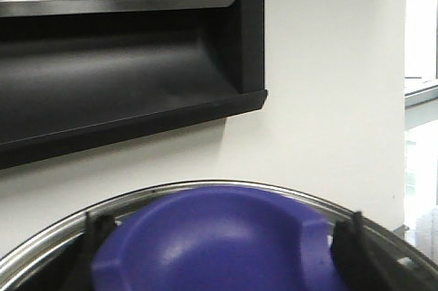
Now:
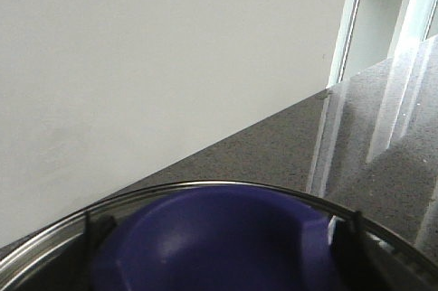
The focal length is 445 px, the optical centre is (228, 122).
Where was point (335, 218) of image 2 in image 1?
on the gripper
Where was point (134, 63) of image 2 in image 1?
hidden
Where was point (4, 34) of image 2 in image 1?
hidden
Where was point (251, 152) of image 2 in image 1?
out of view
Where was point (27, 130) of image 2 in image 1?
hidden
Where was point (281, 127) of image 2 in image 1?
hidden
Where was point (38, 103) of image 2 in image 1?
hidden
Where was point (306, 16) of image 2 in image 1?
[367, 165]
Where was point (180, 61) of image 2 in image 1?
hidden
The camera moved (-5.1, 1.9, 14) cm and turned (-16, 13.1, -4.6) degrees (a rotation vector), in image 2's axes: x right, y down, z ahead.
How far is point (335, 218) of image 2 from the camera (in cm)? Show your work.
In image 1: it moves with the camera, so can't triangulate
Estimated depth: about 17.8 cm
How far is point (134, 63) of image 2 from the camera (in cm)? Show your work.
In image 1: hidden, so can't triangulate
Estimated depth: about 43.5 cm
